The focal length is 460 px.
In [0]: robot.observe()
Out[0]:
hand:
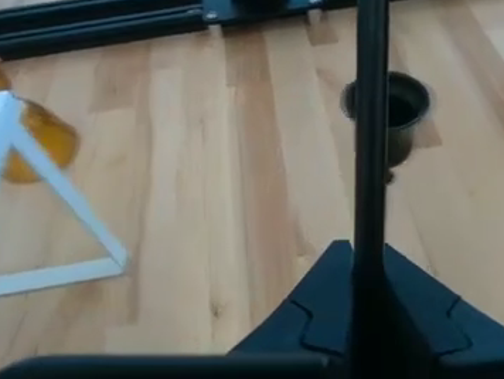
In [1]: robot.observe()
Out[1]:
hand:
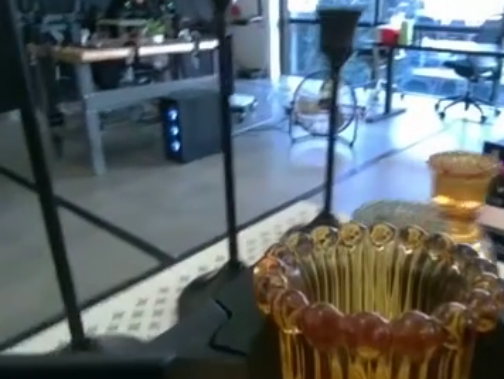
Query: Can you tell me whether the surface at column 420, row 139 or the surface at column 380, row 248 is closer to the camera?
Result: surface at column 380, row 248
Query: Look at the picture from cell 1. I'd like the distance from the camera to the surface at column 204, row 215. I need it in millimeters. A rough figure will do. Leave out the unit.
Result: 2885
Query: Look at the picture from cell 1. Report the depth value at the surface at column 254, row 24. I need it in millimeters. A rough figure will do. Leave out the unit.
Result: 5670
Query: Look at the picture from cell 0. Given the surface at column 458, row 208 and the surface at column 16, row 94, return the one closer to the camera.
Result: surface at column 458, row 208
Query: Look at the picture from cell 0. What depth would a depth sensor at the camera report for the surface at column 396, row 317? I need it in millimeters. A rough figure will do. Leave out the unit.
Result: 72
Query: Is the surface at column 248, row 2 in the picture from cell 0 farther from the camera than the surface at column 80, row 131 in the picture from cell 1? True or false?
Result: false
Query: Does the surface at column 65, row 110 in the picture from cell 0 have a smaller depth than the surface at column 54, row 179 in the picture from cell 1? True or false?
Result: true
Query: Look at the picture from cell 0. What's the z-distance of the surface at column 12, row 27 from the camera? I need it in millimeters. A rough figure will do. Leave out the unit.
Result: 579
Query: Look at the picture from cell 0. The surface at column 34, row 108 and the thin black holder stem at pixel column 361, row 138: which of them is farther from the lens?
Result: surface at column 34, row 108
